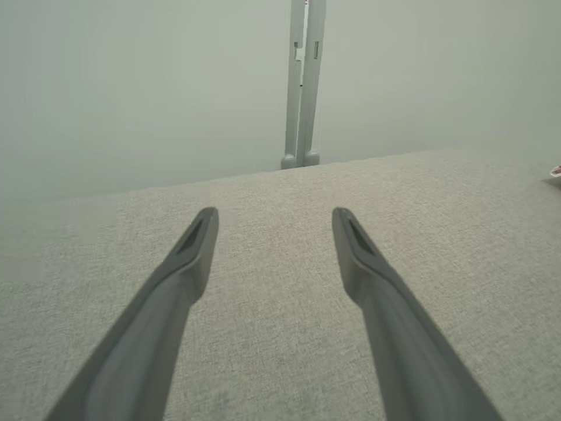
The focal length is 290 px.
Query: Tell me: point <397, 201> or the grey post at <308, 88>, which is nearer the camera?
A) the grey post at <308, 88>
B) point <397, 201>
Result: B
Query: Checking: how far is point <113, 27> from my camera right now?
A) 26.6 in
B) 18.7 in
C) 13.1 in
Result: B
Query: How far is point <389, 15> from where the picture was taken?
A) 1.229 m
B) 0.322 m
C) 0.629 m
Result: C
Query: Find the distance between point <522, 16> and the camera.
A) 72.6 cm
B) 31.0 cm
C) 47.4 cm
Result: A
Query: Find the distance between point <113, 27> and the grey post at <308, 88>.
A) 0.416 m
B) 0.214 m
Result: A
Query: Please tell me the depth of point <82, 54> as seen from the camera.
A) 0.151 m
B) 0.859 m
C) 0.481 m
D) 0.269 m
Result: C
